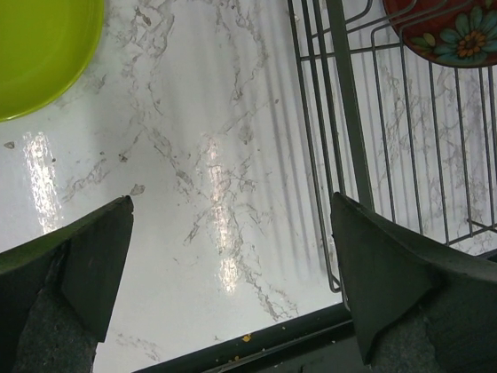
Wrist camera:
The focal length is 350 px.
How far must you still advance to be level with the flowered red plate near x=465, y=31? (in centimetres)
About 14.1 centimetres, forward only.
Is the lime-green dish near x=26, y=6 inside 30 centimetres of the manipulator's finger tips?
yes
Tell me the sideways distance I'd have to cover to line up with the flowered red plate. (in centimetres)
Roughly 16.2 centimetres to the right for the flowered red plate.
